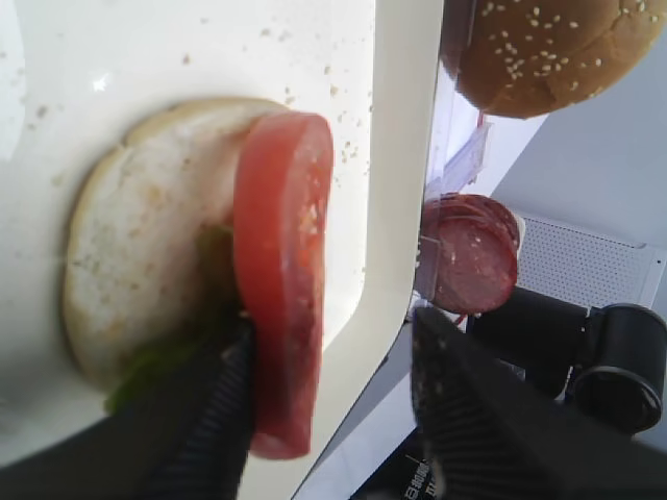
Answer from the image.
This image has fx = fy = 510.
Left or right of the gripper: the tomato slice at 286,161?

left

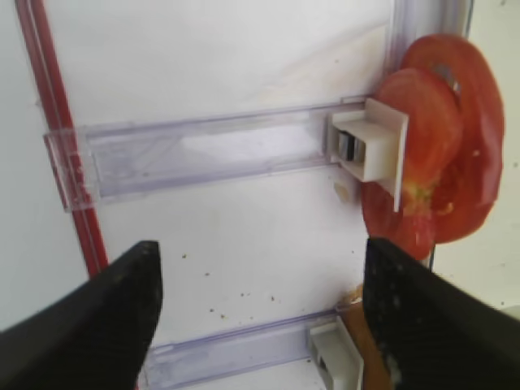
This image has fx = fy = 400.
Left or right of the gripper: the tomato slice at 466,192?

right

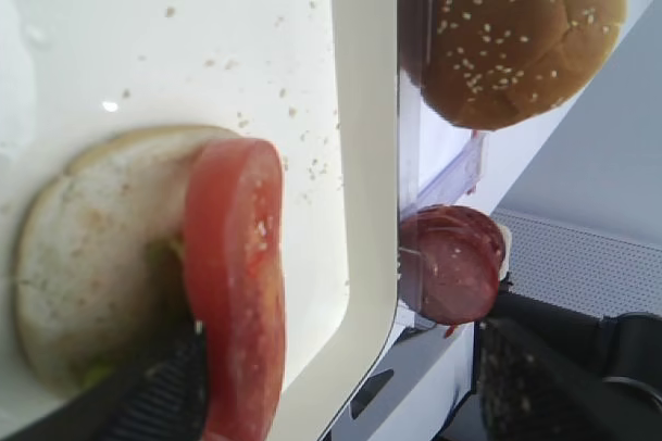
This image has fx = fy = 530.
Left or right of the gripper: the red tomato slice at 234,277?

left

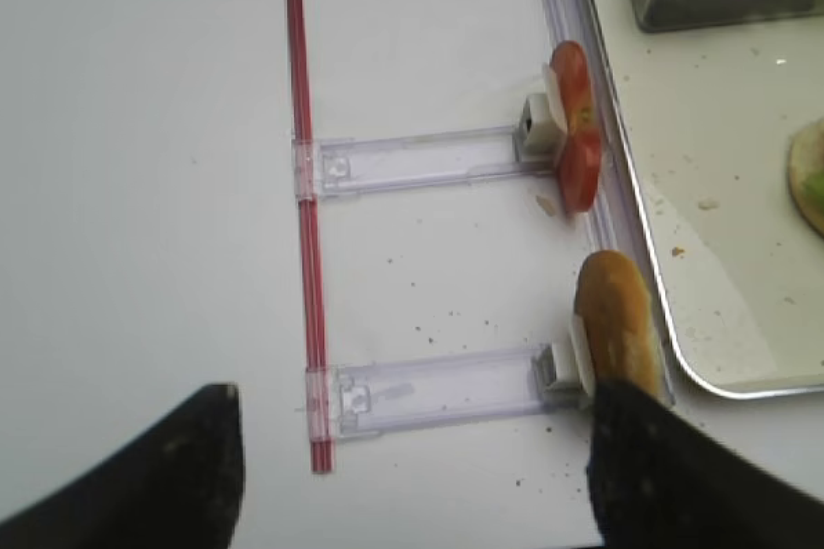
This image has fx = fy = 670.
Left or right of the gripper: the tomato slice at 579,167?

right

